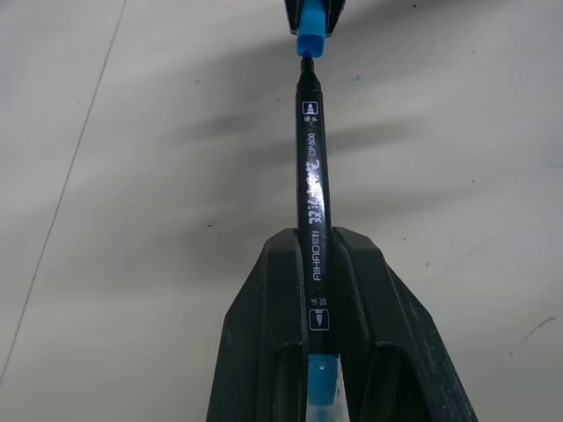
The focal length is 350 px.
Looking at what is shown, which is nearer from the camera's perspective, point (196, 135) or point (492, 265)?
point (492, 265)

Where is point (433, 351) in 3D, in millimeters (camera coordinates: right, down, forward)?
(26, 24, 60)

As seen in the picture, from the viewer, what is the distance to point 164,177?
0.627 feet

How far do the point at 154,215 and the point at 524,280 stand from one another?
16.4 cm

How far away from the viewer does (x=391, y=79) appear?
0.580 feet

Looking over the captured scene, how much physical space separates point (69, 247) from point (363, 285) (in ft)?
0.587

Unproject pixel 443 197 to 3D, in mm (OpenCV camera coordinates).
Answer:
(67, -6, 143)

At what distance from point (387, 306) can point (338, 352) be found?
22 mm

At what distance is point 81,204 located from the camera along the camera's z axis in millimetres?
202

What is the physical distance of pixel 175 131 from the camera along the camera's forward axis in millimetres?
206

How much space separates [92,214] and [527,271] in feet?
0.684

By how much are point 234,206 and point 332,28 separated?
3.43 inches

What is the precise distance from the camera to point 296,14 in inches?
4.62

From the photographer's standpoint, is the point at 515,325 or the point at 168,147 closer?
the point at 515,325

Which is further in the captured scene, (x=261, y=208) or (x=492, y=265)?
(x=261, y=208)

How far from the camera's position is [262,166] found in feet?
0.569

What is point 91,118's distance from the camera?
0.238 meters

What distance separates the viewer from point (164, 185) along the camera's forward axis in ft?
0.615

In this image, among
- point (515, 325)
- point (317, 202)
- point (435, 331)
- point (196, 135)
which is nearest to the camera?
point (435, 331)

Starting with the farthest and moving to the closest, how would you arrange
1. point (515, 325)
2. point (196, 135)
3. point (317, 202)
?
point (196, 135), point (515, 325), point (317, 202)

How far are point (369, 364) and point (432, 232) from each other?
91 mm

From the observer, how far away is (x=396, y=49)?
185 millimetres

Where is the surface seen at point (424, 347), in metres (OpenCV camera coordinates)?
(0.025, 0.024, 0.060)
